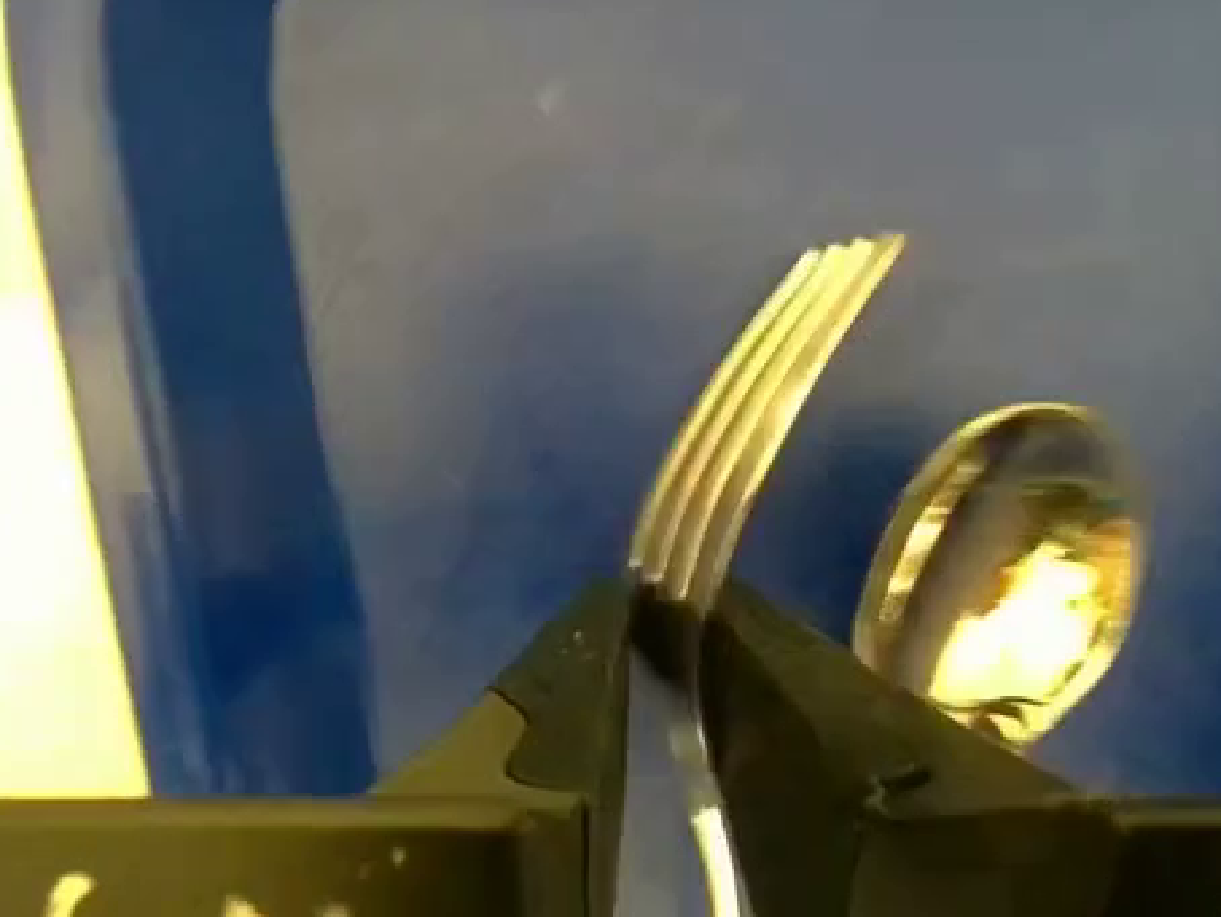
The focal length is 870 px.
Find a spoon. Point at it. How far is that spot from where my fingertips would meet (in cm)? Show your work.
Where the fingertips would meet: pixel (658, 620), depth ≈ 11.0 cm
Spoon: pixel (1001, 557), depth ≈ 9.8 cm
Forward = object depth − fingertip depth = 9.8 − 11.0 = -1.2 cm
Right of the fingertips ≈ 3.8 cm
Down from the fingertips ≈ -0.9 cm
Total distance = √(forward² + right² + down²) = √((-1.2)² + 3.8² + (-0.9)²) = 4.1 cm
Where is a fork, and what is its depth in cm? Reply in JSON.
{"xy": [770, 380], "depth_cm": 11.0}
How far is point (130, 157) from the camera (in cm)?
9.5
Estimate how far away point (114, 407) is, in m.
0.098
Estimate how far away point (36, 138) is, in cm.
9.4
